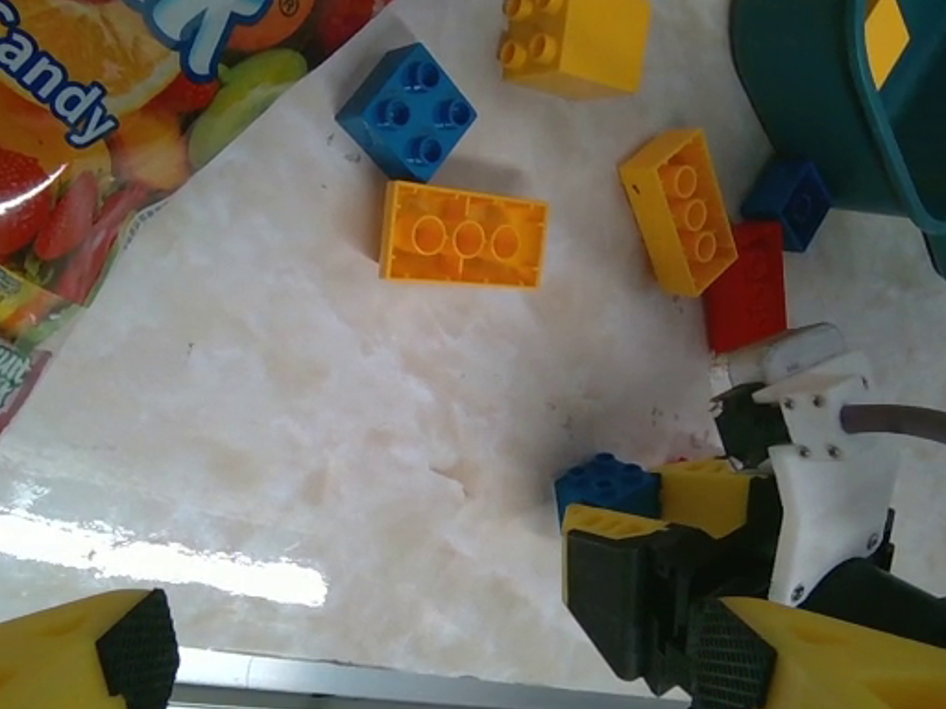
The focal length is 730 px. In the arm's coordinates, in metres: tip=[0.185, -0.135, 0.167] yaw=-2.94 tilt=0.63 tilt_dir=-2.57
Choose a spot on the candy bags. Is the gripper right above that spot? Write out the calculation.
Candy bags: at (0, 192)
Going straight down, the gripper lands at: (145, 374)
Error right in the picture ≈ -0.036 m
Error up in the picture ≈ 0.054 m
Picture right, in the arm's axes = (cos(yaw), sin(yaw)) = (cos(-2.94), sin(-2.94)) = (-0.980, -0.200)
Picture up, in the arm's axes = (-sin(yaw), cos(yaw)) = (0.200, -0.980)
Move = error right × picture right + error up × picture up = -0.036 × (-0.980, -0.200) + 0.054 × (0.200, -0.980) = (0.046, -0.046) m
New position = tip + move = (0.185, -0.135) + (0.046, -0.046) = (0.231, -0.181) m
Distance to move = √(0.046² + (-0.046)²) = 0.065 m
Lined up (within 0.02 m)? 0.065 ≥ 0.02, so no
